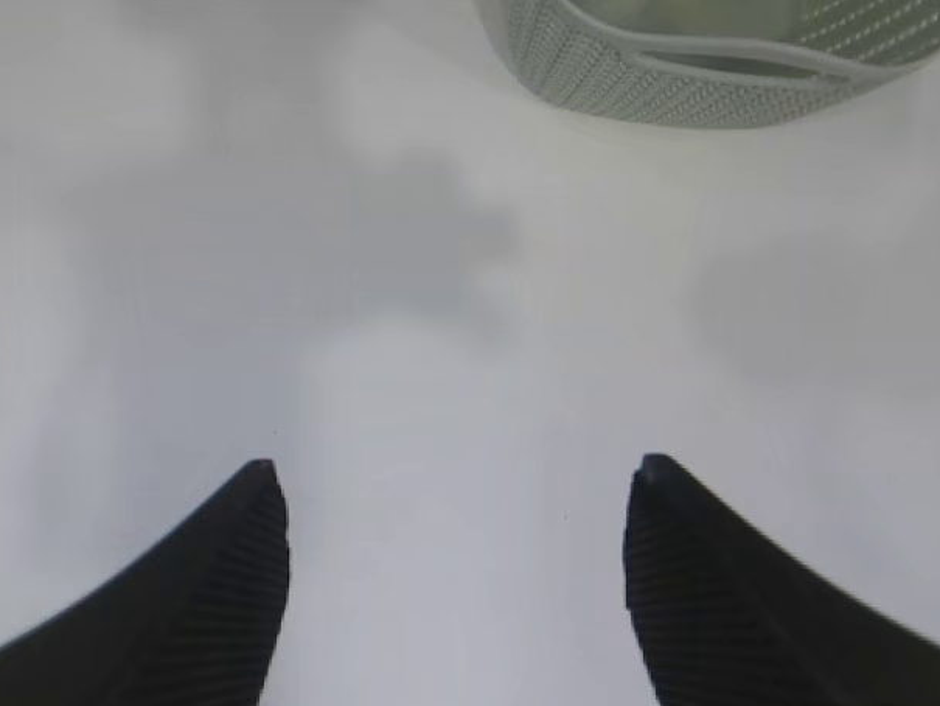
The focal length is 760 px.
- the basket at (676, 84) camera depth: 25.4 cm
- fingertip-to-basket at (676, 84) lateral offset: Right by 7.7 cm
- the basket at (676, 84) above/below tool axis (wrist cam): Up by 3.9 cm
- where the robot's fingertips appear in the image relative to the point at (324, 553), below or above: Above
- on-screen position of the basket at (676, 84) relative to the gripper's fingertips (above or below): Above
